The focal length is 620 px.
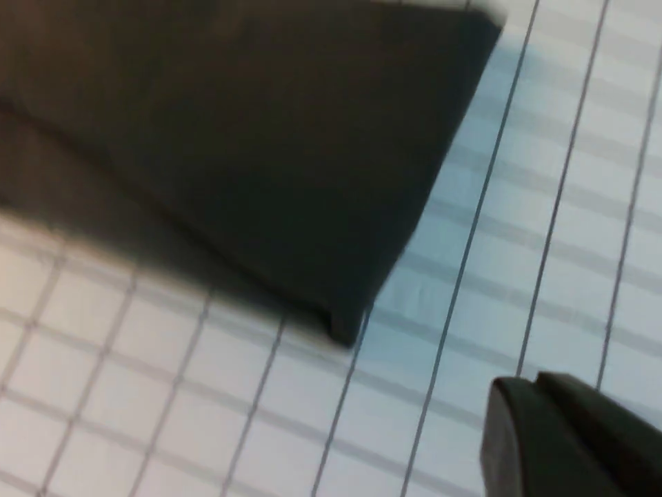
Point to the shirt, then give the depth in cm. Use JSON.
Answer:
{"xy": [238, 151], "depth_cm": 40.1}

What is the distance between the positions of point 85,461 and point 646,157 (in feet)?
1.408

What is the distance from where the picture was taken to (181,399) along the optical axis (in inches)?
14.73

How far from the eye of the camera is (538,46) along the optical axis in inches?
19.58

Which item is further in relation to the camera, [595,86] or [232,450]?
[595,86]

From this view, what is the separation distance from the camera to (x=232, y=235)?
0.372 meters

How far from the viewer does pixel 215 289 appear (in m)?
0.410

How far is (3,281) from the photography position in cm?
39.6

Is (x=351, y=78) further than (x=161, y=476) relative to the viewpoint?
Yes

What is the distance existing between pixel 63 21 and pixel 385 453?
35.4 centimetres

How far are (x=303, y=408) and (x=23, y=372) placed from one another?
0.562ft

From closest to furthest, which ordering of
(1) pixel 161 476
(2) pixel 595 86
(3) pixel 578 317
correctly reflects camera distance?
(1) pixel 161 476 < (3) pixel 578 317 < (2) pixel 595 86

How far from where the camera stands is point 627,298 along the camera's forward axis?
421mm

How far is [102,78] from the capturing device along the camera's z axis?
0.410 meters

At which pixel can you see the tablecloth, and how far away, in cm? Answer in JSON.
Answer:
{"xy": [575, 241], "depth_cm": 43.6}

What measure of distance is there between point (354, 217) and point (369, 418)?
0.122m

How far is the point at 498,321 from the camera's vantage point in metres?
0.409

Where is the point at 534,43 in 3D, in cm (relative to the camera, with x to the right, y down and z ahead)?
(15.7, -15.9, 49.8)

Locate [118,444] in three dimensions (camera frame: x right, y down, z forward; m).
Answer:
(-0.124, 0.115, 0.360)
